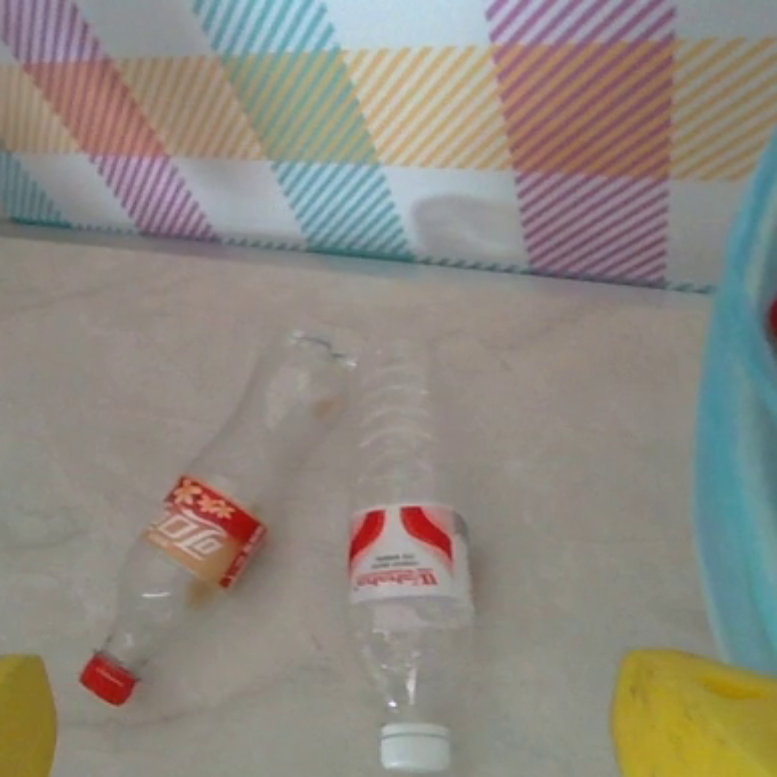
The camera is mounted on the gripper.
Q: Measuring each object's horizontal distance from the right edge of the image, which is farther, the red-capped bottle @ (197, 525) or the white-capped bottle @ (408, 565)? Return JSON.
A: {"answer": "the red-capped bottle"}
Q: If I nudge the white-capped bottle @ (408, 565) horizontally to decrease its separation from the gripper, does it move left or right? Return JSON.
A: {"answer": "left"}
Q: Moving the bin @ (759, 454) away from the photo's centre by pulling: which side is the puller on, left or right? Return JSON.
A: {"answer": "right"}
